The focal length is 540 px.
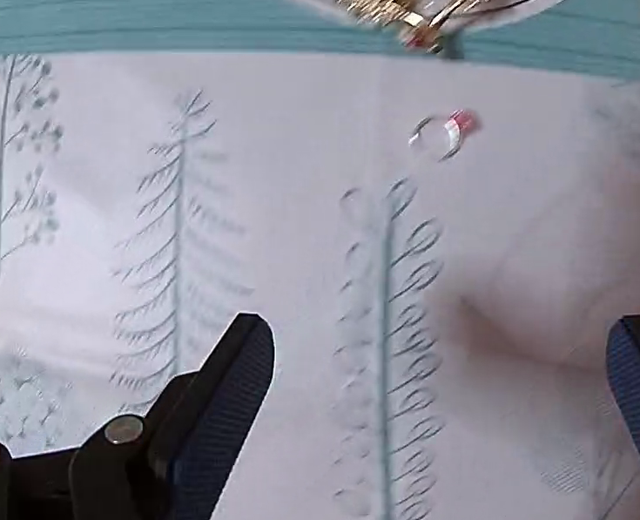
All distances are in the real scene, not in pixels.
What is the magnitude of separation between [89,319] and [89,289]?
13 mm

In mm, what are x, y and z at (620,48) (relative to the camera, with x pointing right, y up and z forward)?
(125, 88, 187)

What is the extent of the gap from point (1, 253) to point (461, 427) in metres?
0.219

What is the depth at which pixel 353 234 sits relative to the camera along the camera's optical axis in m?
0.203

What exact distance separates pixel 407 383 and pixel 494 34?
5.66 inches

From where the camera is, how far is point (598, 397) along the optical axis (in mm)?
192

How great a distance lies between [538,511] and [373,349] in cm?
10.1

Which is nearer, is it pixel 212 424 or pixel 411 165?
pixel 212 424

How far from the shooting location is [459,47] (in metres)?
0.196

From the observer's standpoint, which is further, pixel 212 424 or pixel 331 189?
pixel 331 189

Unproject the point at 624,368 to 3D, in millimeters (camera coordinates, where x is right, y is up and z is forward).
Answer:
(60, -24, 94)

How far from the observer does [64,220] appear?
0.220m

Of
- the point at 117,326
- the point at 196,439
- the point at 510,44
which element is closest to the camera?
the point at 196,439

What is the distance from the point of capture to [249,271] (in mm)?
209

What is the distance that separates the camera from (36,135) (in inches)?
8.70

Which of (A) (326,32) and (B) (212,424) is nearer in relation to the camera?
(B) (212,424)

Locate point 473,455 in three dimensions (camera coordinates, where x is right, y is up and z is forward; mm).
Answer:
(58, -80, 199)

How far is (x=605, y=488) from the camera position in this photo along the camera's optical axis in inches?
7.57

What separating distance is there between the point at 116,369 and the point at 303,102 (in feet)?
0.451

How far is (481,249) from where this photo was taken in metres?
0.197

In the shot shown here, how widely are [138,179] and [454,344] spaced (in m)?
0.144

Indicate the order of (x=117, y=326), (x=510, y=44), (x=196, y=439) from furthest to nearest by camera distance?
(x=117, y=326), (x=510, y=44), (x=196, y=439)

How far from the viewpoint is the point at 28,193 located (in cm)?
22.2
